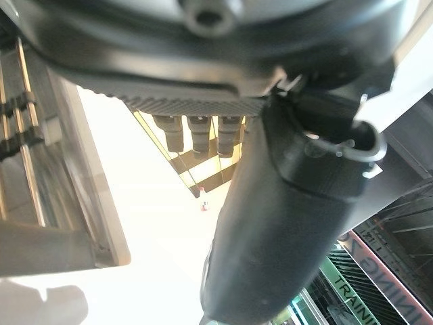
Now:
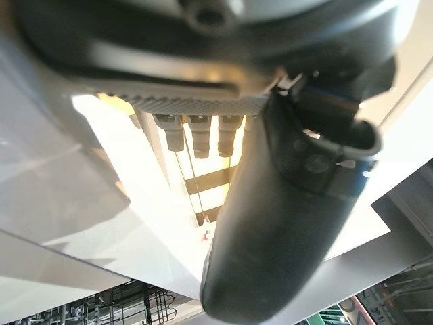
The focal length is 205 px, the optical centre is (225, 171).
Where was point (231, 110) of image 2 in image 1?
on the gripper
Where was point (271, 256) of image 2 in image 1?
on the gripper
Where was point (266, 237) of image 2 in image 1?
on the gripper
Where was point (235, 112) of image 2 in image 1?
on the gripper
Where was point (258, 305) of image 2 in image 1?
on the gripper
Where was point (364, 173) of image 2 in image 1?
on the gripper
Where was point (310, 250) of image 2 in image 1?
on the gripper
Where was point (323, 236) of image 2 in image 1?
on the gripper
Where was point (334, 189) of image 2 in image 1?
on the gripper
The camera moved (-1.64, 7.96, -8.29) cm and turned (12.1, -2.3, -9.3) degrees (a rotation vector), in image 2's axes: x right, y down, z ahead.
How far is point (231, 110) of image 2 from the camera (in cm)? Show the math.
Same point in image 1: it moves with the camera, so can't triangulate
Estimated depth ≈ 7.0 cm
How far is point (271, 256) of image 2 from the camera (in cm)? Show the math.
Same point in image 1: it moves with the camera, so can't triangulate
Estimated depth ≈ 7.1 cm
